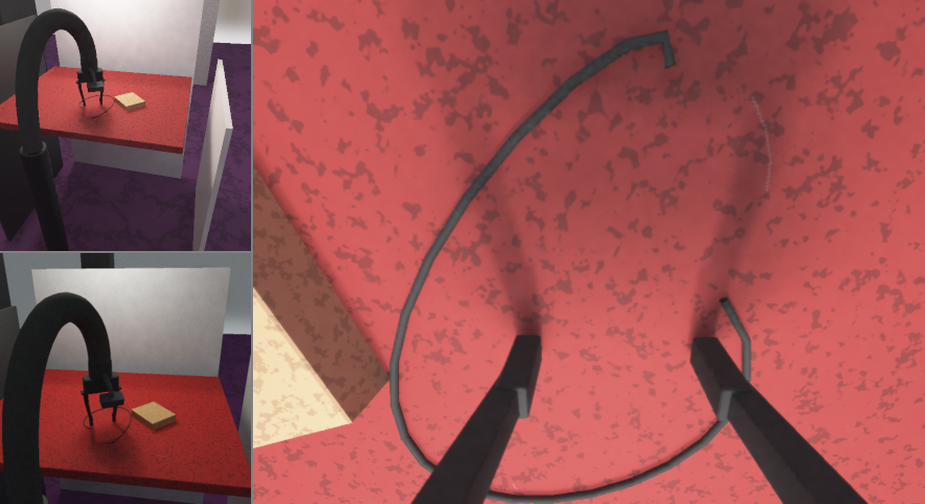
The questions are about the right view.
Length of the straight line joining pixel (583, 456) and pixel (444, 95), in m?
About 0.169 meters apart.

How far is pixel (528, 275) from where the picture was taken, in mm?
Roughly 121 millimeters.

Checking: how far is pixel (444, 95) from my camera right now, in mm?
The camera is 100 millimeters from pixel (444, 95).

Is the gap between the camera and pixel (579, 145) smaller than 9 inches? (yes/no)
Yes

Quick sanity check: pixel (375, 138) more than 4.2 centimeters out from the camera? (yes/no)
Yes

